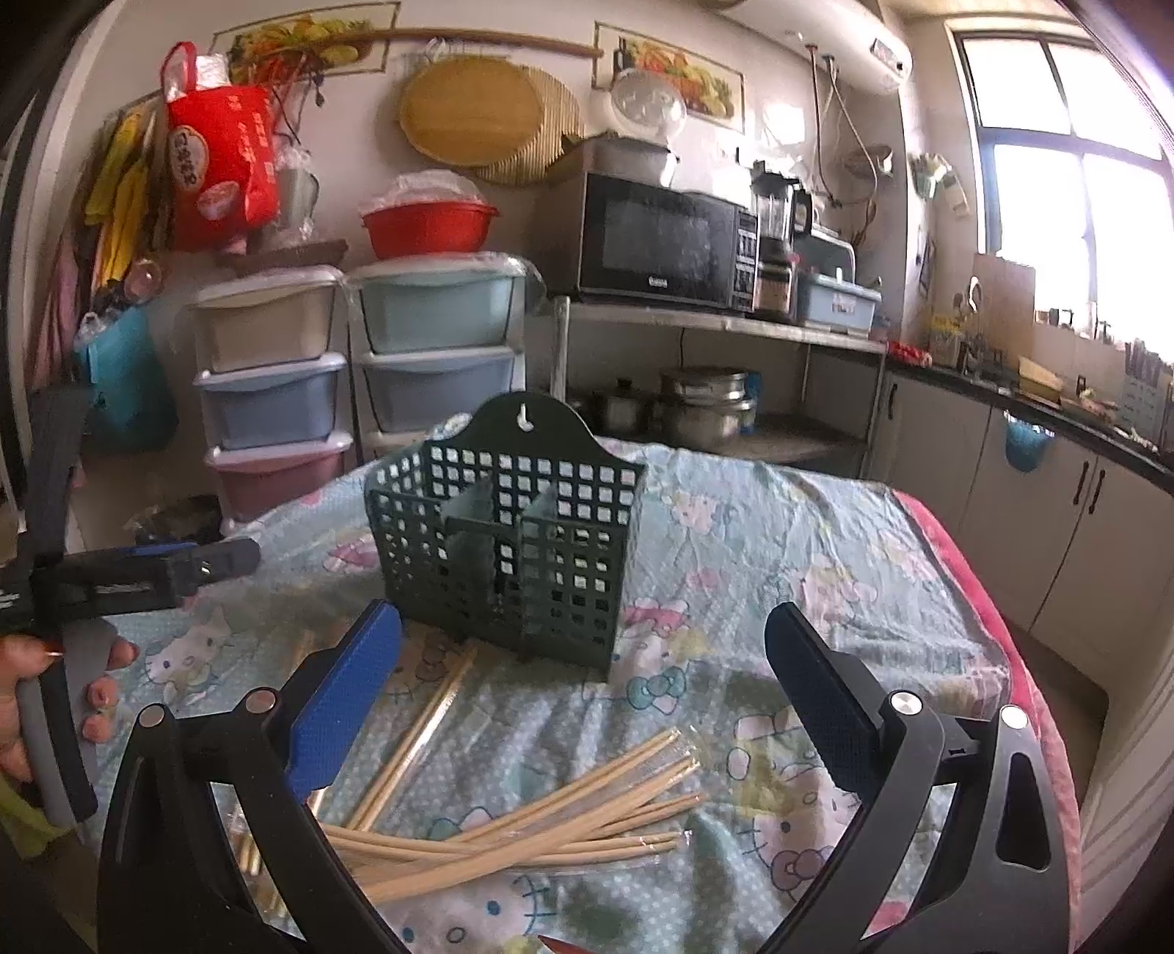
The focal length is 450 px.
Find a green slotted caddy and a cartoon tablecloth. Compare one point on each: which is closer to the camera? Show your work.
Green slotted caddy: at (507, 536), depth ≈ 25.0 cm
Cartoon tablecloth: at (793, 558), depth ≈ 40.1 cm
Comparison: 25.0 < 40.1
Answer: green slotted caddy
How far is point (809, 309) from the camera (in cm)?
110.7
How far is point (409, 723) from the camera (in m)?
0.220
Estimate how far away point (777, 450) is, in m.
1.196
